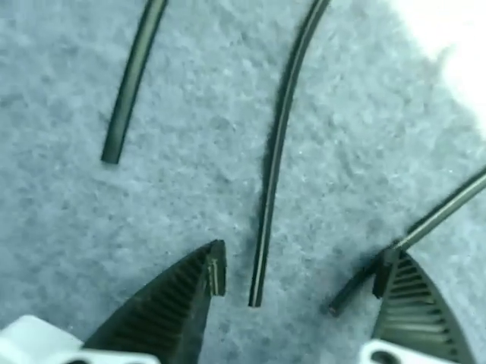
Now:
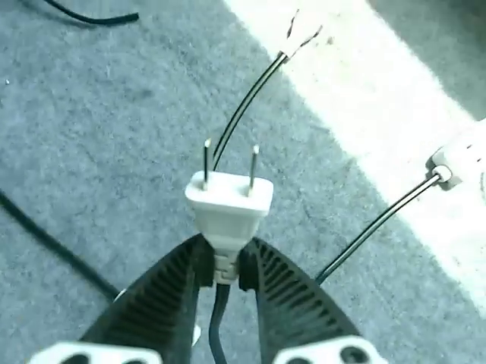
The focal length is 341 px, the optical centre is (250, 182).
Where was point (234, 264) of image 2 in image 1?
moved
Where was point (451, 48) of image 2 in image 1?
out of view
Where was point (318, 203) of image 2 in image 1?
[371, 148]
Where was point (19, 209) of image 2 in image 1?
out of view
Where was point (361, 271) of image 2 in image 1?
[444, 274]
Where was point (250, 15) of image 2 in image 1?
out of view
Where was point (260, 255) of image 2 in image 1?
on the gripper
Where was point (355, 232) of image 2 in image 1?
[440, 203]
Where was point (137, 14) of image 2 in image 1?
out of view
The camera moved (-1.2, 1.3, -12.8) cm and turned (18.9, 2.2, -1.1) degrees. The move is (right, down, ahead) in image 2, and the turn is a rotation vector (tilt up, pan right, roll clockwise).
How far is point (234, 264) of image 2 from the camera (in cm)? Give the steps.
Match in image 1: it moved, so can't triangulate
Depth by eye ≈ 12.4 cm
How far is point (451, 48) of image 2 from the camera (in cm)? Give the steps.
Match in image 1: out of view, so can't triangulate
Depth by eye ≈ 28.2 cm
